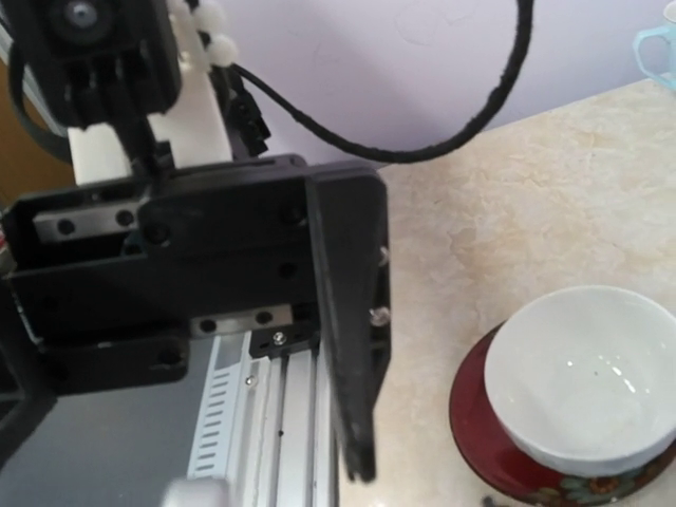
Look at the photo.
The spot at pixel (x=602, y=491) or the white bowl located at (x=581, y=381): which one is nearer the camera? the spot at pixel (x=602, y=491)
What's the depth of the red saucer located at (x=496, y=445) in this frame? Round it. 13 inches
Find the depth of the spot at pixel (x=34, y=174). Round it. 54 inches
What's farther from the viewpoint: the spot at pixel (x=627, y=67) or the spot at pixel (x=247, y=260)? the spot at pixel (x=627, y=67)
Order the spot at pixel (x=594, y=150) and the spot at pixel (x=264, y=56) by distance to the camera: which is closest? the spot at pixel (x=594, y=150)
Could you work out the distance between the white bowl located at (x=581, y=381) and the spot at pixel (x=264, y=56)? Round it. 20 inches
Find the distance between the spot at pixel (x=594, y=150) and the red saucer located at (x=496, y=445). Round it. 14 inches
